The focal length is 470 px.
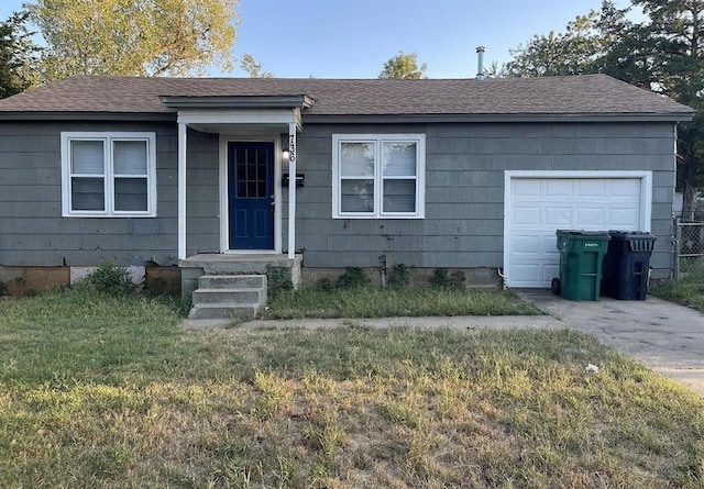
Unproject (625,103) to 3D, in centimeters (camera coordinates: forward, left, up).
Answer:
(833, -485, 250)

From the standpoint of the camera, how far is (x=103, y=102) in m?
8.37

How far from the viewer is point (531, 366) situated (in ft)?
13.5

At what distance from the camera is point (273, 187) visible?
8.70 m

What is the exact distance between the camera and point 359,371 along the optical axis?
4.01 metres

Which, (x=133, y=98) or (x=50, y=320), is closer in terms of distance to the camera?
(x=50, y=320)

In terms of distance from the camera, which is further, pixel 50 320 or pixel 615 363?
pixel 50 320

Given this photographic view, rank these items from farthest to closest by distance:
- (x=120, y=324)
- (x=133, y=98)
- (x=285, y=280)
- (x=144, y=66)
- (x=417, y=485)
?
1. (x=144, y=66)
2. (x=133, y=98)
3. (x=285, y=280)
4. (x=120, y=324)
5. (x=417, y=485)

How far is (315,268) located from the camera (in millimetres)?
8438

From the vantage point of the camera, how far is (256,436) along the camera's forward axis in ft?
9.43

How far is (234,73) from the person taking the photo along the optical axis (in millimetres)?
23812

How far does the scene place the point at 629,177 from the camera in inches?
327

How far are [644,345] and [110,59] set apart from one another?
21143mm

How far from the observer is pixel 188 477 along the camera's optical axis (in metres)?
2.45

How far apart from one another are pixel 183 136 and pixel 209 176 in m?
1.13

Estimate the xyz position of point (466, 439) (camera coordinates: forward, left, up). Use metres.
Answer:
(2.86, -0.70, -1.19)

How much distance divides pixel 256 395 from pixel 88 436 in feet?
3.64

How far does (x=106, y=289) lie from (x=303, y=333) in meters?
4.24

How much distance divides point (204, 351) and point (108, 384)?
105 cm

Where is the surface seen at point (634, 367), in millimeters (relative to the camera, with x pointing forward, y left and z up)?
(4078, -2451, -1070)

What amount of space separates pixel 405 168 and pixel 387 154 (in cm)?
41

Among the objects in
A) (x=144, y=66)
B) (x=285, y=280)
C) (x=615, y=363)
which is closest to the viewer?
(x=615, y=363)
